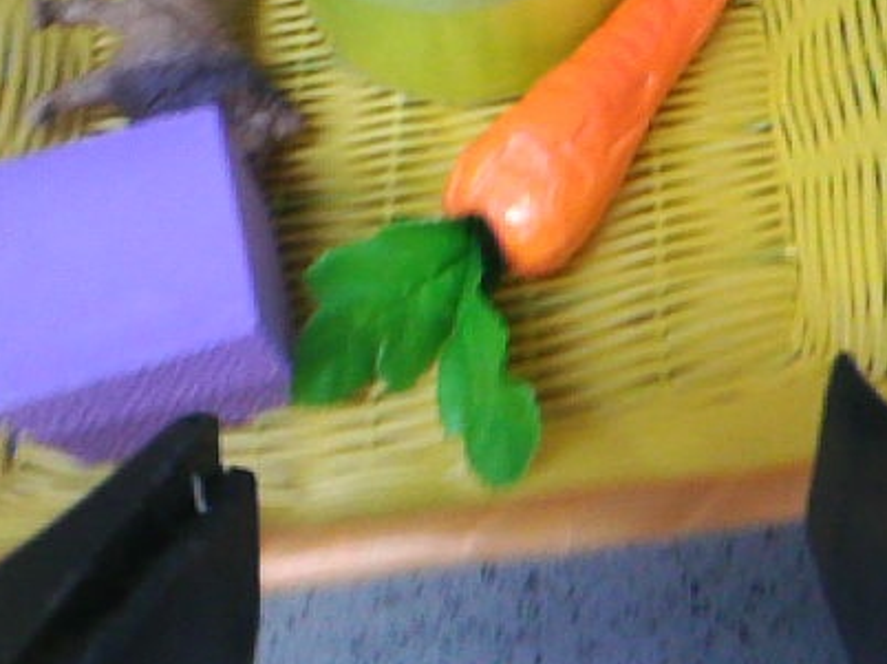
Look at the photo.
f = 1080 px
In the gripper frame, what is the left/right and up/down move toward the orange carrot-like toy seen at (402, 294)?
31 mm to the left and 54 mm down
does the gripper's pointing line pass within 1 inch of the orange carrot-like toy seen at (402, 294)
no
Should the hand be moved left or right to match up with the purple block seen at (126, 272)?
left
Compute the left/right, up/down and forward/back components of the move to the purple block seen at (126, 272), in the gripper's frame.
89 mm to the left, 33 mm down and 124 mm forward
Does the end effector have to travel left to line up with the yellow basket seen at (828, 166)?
no
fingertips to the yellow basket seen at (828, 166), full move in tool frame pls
83 mm to the right, 27 mm down and 179 mm forward
